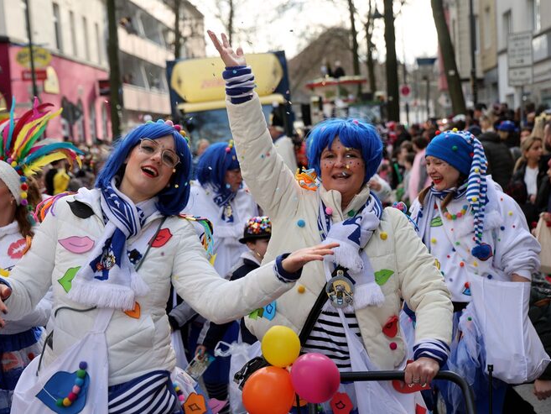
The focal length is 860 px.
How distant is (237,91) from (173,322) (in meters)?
2.64

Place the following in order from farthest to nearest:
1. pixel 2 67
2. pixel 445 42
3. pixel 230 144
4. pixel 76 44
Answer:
pixel 76 44 → pixel 2 67 → pixel 445 42 → pixel 230 144

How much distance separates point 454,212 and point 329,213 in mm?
1790

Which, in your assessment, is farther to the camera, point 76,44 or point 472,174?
point 76,44

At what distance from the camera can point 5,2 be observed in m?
30.9

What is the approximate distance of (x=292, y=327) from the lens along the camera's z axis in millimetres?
3486

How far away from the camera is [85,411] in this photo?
3159mm

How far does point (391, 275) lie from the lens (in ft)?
11.6

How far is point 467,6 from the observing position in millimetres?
43671

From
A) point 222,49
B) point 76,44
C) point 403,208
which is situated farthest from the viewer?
point 76,44

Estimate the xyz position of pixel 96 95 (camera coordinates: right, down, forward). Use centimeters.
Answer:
(-881, -550, 4242)

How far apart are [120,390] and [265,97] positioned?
480 inches

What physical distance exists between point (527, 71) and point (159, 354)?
13.0 metres

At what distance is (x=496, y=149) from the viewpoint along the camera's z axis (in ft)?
30.4

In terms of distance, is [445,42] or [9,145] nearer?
[9,145]

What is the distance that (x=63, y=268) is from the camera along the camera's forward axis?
326 cm

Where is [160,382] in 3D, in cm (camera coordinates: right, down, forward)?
(-44, 66, 326)

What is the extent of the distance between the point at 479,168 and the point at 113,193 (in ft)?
8.11

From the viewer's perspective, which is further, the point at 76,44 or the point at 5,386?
the point at 76,44

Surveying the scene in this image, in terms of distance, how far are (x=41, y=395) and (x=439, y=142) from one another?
291cm

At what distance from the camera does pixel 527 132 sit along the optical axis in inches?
503

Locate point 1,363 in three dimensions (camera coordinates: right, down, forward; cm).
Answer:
(-141, 80, 442)

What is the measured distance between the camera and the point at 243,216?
7117 millimetres
